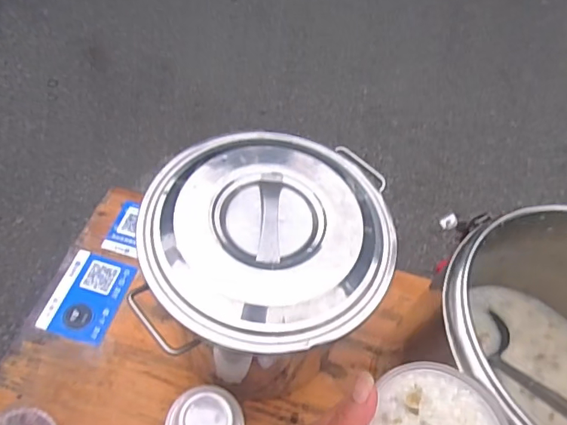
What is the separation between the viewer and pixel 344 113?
2.315 meters

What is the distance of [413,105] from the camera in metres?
2.376

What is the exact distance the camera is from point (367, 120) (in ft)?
7.509

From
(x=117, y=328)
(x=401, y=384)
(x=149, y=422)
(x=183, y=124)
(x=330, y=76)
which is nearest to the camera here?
(x=401, y=384)

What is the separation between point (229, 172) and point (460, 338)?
0.333m

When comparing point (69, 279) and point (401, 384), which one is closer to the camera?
point (401, 384)

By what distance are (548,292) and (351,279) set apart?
0.382 meters

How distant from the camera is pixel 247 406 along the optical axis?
2.542 feet

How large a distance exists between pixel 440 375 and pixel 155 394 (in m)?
0.538

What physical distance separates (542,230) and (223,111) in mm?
1778

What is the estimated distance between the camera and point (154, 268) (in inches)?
21.30

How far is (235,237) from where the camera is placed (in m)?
0.564

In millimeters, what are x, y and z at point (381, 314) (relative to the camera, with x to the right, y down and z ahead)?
(182, 190, 907)

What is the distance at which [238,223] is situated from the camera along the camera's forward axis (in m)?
0.575

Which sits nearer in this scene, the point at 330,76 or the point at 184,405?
the point at 184,405

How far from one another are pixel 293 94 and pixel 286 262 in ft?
6.267

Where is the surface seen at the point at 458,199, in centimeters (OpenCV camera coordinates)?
(72.6, -5.4, 203.5)

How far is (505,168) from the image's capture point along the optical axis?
2.231 m

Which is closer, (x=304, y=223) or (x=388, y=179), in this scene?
(x=304, y=223)

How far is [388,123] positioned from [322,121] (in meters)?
0.309

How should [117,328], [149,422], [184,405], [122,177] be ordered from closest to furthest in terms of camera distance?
1. [184,405]
2. [149,422]
3. [117,328]
4. [122,177]

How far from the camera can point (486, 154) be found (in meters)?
2.266

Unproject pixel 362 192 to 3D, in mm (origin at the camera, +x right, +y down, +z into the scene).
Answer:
(103, -26, 634)
